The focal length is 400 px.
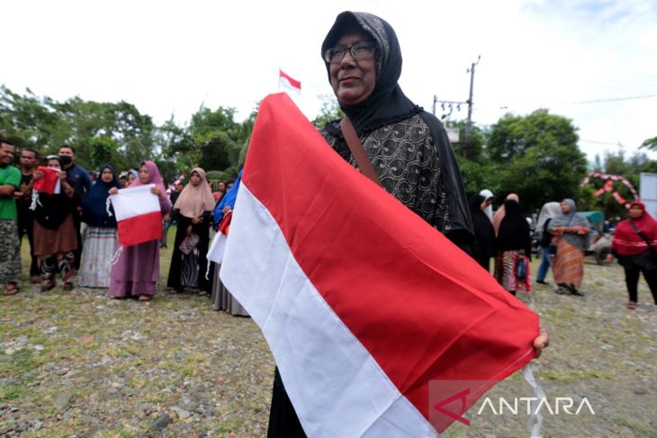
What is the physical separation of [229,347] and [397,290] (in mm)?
3705

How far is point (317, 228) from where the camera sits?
1.32m

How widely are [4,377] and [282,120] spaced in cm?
358

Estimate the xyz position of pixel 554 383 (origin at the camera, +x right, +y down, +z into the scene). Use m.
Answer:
(2.24, 1.63, 3.92)

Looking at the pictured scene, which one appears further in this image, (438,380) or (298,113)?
(298,113)

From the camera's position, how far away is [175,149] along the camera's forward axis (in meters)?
31.0

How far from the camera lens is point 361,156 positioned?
1559mm

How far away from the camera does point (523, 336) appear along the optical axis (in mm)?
1090

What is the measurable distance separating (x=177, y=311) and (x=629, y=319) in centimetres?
749

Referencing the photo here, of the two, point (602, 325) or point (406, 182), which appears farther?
point (602, 325)

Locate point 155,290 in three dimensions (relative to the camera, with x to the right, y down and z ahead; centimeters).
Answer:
(-307, 126, 703)

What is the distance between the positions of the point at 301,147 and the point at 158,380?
2987 millimetres

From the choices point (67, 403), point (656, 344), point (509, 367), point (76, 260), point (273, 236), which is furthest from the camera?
point (76, 260)

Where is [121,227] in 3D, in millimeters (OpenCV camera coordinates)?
(-3165, 138, 6078)

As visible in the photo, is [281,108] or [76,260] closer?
[281,108]

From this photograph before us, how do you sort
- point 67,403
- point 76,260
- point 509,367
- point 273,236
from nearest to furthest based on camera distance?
point 509,367 → point 273,236 → point 67,403 → point 76,260

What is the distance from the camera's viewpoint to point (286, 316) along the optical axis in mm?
1356

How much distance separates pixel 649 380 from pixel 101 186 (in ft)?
25.7

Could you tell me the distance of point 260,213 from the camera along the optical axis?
1.53m

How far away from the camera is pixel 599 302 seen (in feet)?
26.7

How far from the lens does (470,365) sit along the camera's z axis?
1.10 meters

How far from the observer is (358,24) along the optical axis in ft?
5.20

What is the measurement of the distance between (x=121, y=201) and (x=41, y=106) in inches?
1328
